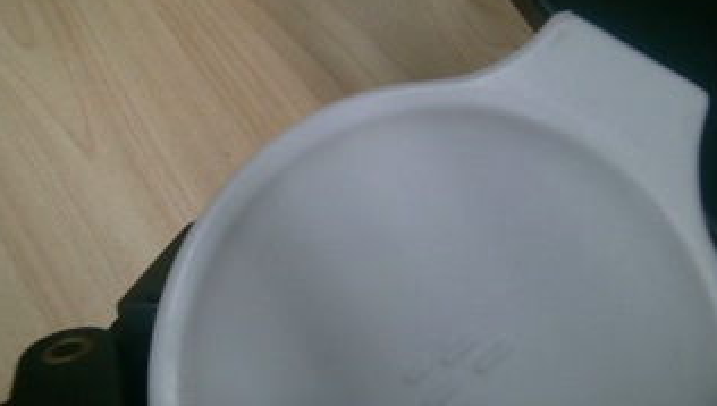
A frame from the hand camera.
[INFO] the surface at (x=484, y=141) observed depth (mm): 75
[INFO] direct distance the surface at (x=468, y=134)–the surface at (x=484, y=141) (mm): 3
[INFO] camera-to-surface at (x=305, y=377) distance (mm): 67
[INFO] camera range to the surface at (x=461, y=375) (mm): 68
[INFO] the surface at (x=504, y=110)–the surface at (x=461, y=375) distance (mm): 40
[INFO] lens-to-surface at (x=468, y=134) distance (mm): 75
